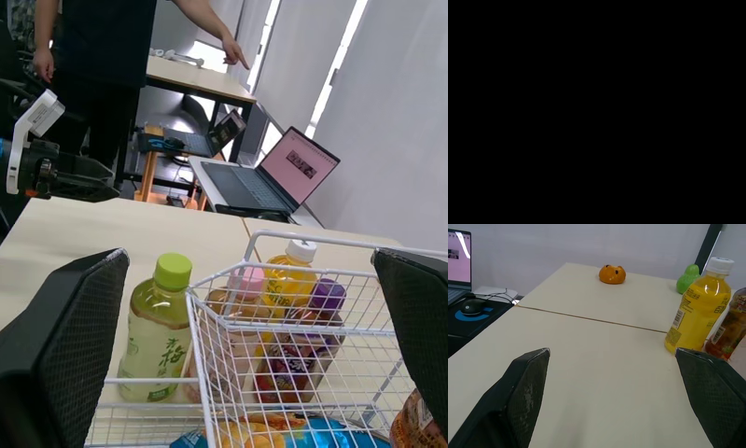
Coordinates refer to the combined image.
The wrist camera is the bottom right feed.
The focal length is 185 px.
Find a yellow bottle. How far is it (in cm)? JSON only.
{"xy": [695, 308], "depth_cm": 25.8}
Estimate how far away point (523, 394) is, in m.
0.066
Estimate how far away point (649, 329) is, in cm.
36.6
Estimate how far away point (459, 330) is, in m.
0.550
